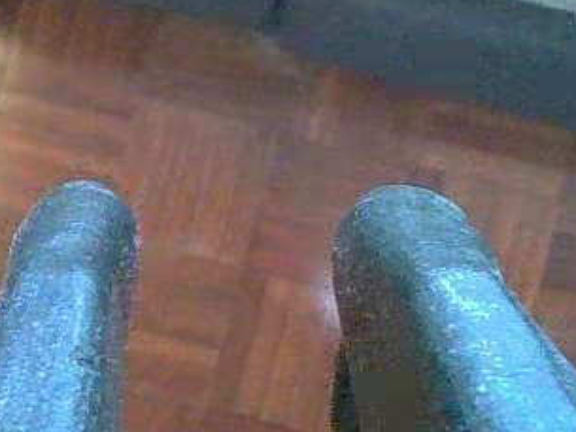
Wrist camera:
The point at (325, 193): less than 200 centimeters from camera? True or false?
True.
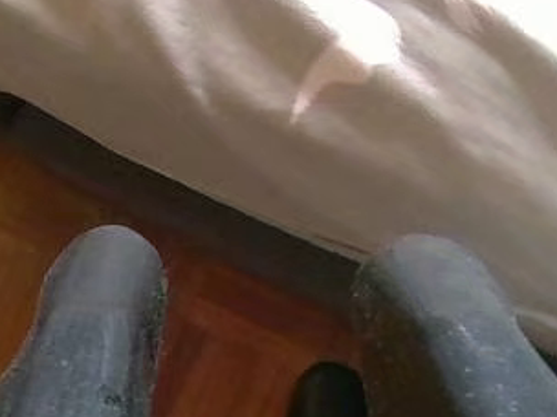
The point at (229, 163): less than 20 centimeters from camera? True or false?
False.
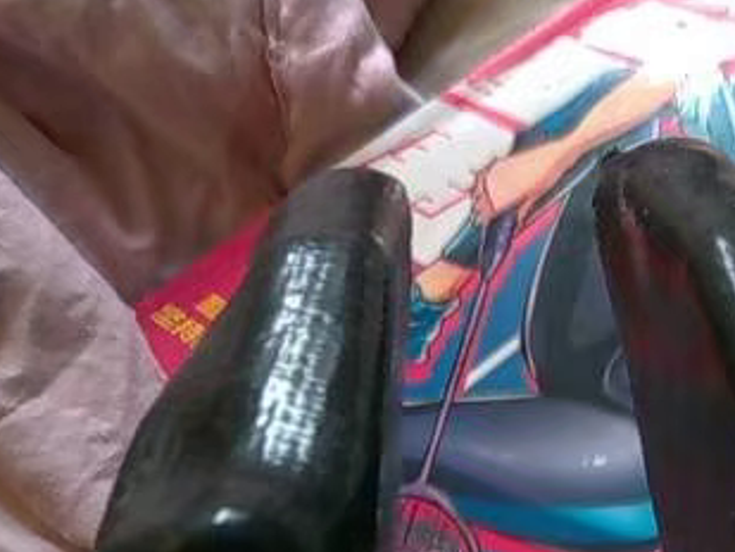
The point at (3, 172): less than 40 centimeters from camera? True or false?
True.
